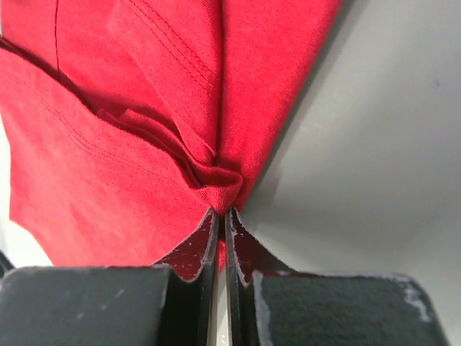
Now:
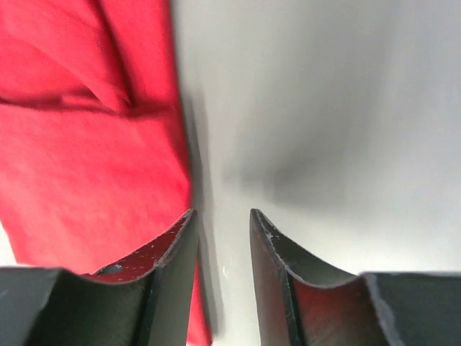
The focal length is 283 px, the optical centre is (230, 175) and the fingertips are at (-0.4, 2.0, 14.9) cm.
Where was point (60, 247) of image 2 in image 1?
[60, 231]
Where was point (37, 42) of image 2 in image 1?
[136, 55]
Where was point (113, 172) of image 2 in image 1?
[150, 204]
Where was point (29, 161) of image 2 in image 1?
[65, 153]
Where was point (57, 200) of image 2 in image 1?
[78, 198]
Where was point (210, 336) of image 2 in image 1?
out of view
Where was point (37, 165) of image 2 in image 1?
[71, 161]
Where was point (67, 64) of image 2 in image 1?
[161, 93]
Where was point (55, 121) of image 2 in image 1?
[109, 134]
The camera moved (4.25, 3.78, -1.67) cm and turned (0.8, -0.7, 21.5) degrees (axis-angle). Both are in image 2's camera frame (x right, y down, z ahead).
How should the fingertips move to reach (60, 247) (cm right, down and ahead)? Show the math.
Match in image 1: (60, 231)
Lens distortion: small
Without the rotation = (60, 231) rotated by (-0.8, 0.7, -21.5) degrees = (97, 292)
Parallax in y = 292 - 247 = 45 px
Pixels from centre = 292 - 175 = 117 px
Depth = (focal length * move down - pixels from centre * move ahead) / parallax = (283 * 3.78 - 117 * (-1.67)) / 45 = (1069.74 - (-195.39)) / 45 = 1265.13 / 45 = 28.1 cm
Right of the camera: about -17.2 cm
Down from the camera: about 7.2 cm
From the fingertips = (right, down, depth) - fingertips = (-17.2, 7.2, 28.1) - (-0.4, 2.0, 14.9) = (-16.8, 5.2, 13.2) cm
Between the fingers? no
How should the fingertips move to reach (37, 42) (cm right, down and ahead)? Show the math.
Match in image 1: (136, 55)
Lens distortion: small
Without the rotation = (136, 55) rotated by (-0.8, 0.7, -21.5) degrees = (104, 102)
Parallax in x = 104 - 37 = 67 px
Pixels from centre = 104 - 230 = -126 px
Depth = (focal length * move right - pixels from centre * move ahead) / parallax = (283 * 4.25 - (-126) * (-1.67)) / 67 = (1202.75 - 210.42) / 67 = 992.33 / 67 = 14.8 cm
Right of the camera = (x - centre x) * depth / focal length = (37 - 230) * 14.8 / 283 = -10.1 cm
Down from the camera = (y - centre y) * depth / focal length = (42 - 175) * 14.8 / 283 = -7.0 cm
From the fingertips = (right, down, depth) - fingertips = (-10.1, -7.0, 14.8) - (-0.4, 2.0, 14.9) = (-9.7, -9.0, -0.1) cm
Between the fingers? no
